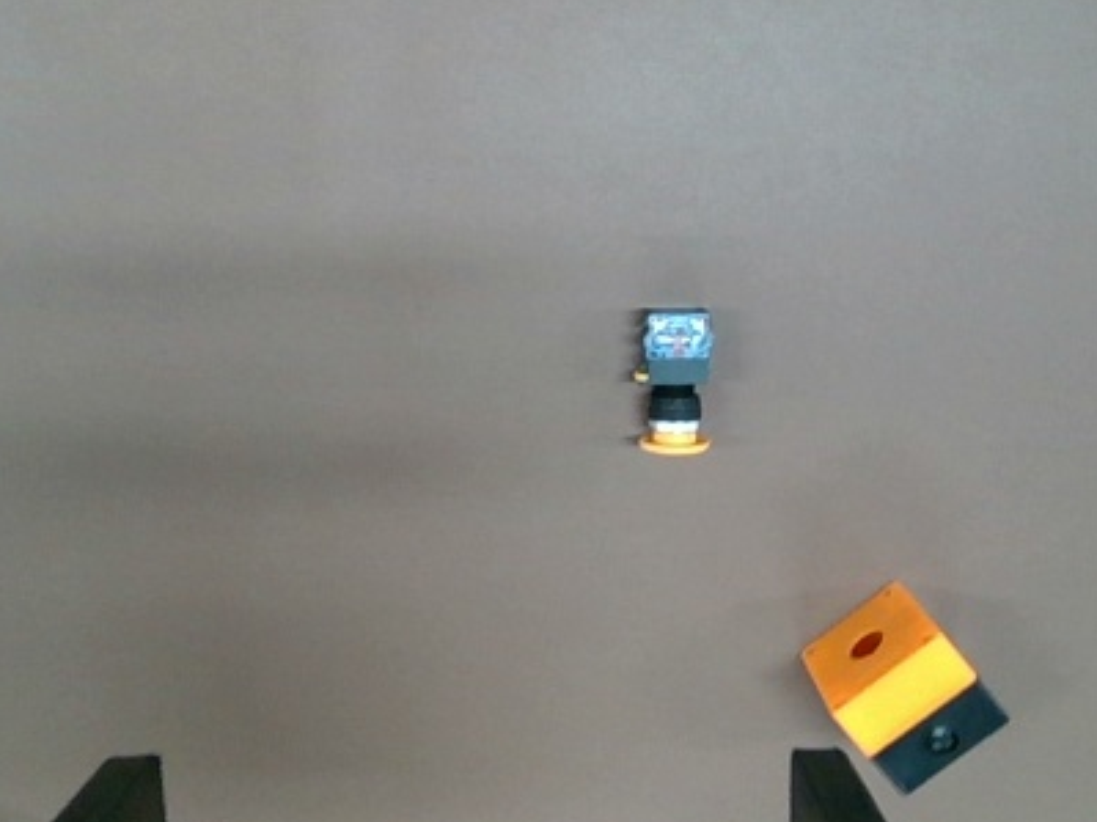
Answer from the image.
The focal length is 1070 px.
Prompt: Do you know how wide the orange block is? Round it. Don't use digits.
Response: seven centimetres

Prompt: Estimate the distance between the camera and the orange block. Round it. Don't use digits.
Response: fifty-six centimetres

